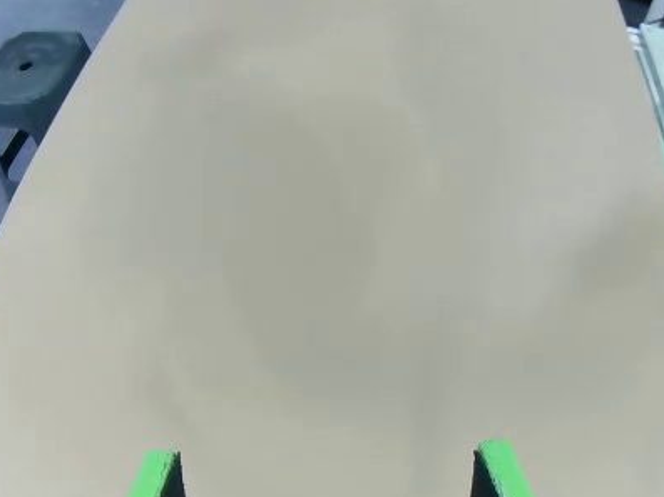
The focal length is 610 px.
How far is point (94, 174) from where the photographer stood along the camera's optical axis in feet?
1.686

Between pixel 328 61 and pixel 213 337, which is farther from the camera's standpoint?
pixel 328 61

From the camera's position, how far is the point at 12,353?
0.418 metres

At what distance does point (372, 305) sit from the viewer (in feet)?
1.454

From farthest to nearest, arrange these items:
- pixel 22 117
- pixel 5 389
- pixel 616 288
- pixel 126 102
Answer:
pixel 22 117, pixel 126 102, pixel 616 288, pixel 5 389

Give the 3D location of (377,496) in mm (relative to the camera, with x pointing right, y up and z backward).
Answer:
(29, -158, -367)

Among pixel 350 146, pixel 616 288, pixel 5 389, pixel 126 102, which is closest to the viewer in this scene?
pixel 5 389

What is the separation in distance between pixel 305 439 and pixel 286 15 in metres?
0.458

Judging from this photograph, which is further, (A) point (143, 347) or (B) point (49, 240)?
(B) point (49, 240)

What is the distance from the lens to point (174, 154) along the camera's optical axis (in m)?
0.523

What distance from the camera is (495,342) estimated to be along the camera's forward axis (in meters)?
0.427

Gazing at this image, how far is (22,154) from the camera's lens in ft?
5.367

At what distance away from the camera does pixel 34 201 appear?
499 millimetres

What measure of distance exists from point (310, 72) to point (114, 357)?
329 mm

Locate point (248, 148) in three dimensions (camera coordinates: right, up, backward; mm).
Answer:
(-73, 89, -527)

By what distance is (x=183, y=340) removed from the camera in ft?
1.399

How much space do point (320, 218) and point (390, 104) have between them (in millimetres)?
147

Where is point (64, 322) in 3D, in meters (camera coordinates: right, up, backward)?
(-0.206, -0.054, -0.434)

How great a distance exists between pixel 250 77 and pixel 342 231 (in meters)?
0.204

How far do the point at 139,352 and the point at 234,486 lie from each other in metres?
0.122

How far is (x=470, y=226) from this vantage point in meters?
0.483

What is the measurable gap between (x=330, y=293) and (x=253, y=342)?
0.068 m
